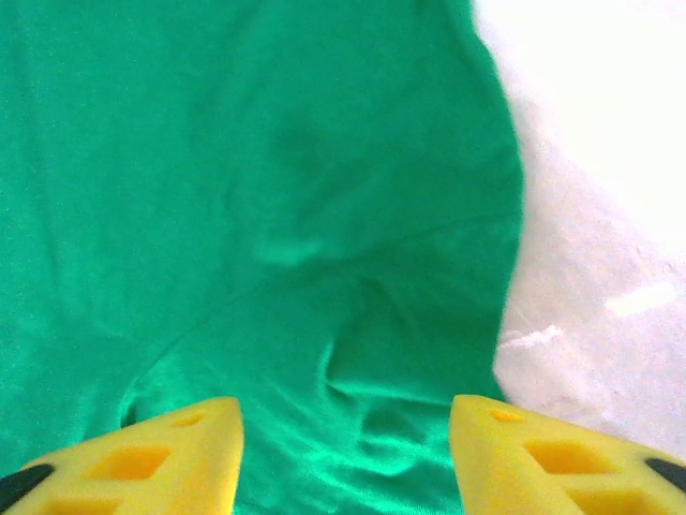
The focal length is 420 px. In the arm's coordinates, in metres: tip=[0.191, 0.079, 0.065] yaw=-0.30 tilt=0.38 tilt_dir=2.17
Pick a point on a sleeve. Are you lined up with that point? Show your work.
Sleeve: pixel (429, 311)
Going straight down, the gripper lands at: (387, 334)
Error right in the picture ≈ 0.012 m
Error up in the picture ≈ 0.009 m
Picture right, in the arm's axes = (cos(yaw), sin(yaw)) = (cos(-0.30), sin(-0.30)) = (0.955, -0.296)
Picture up, in the arm's axes = (-sin(yaw), cos(yaw)) = (0.296, 0.955)
Move = error right · picture right + error up · picture up = 0.012 · (0.955, -0.296) + 0.009 · (0.296, 0.955) = (0.014, 0.005) m
New position = tip + move = (0.191, 0.079) + (0.014, 0.005) = (0.205, 0.084) m
Distance to move = √(0.014² + 0.005²) = 0.015 m
Lined up (within 0.02 m)? 0.015 < 0.02, so yes
